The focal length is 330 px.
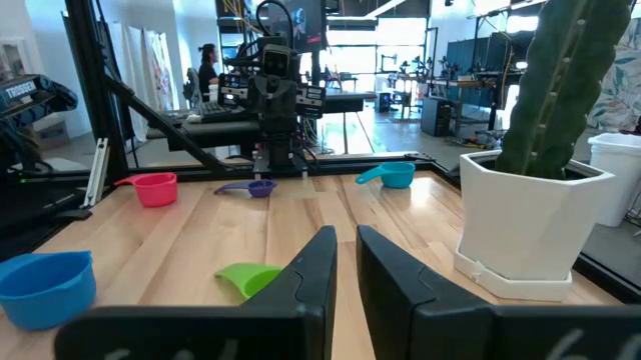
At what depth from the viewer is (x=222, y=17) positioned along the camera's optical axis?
15.275 feet

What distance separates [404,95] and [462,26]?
131.3 cm

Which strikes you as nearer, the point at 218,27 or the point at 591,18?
the point at 591,18

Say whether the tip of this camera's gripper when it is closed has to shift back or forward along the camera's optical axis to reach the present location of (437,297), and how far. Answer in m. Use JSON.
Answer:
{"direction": "back", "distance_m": 0.049}

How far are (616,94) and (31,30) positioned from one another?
23.910 feet

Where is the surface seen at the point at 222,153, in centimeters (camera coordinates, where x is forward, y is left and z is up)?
(100.8, 29.1, 9.2)

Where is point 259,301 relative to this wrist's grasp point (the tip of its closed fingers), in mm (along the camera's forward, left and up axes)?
(-49, 21, -4)

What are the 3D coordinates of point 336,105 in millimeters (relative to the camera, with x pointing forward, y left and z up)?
(1161, -69, 277)

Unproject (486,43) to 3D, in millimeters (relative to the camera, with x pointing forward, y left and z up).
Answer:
(4557, -2403, 1979)

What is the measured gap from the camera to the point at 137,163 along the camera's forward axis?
846 mm

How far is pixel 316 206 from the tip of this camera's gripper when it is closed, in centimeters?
49.3

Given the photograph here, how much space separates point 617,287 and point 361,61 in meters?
5.056

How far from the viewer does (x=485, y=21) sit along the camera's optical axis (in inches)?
189.82

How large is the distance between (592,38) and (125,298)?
54.0cm

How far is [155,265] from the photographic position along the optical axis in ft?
1.410

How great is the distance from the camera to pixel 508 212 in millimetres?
333

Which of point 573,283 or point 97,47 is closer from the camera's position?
point 573,283

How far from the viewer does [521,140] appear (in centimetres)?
34.6

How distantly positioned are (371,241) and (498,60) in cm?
528.0

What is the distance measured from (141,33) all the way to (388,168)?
463.0cm

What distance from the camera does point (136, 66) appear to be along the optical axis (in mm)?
4125

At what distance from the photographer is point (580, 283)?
380mm

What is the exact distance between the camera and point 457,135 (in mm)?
5387

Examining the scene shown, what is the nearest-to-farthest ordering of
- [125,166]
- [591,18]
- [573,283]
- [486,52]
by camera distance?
[591,18] < [573,283] < [125,166] < [486,52]

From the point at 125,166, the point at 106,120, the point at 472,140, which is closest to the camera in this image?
the point at 106,120

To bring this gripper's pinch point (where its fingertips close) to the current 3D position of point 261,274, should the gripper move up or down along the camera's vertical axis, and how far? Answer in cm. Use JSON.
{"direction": "down", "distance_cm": 8.4}

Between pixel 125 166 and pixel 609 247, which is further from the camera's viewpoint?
pixel 609 247
